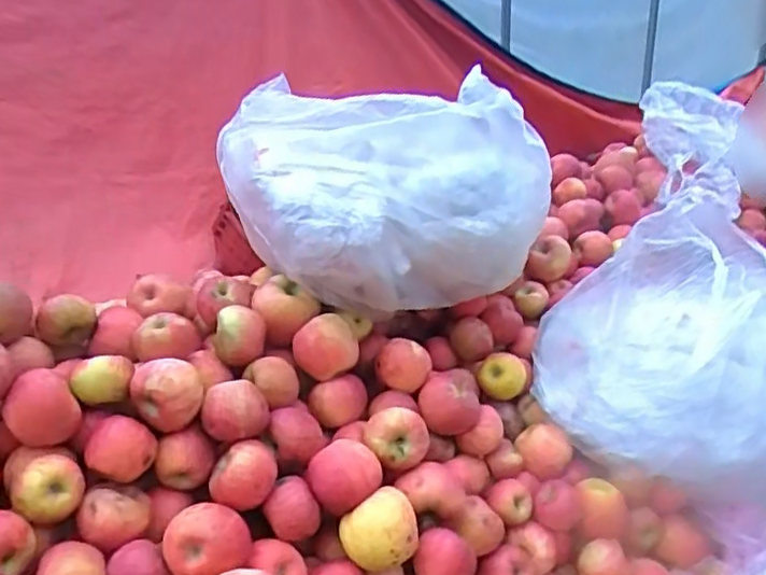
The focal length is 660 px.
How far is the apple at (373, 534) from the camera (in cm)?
77.2
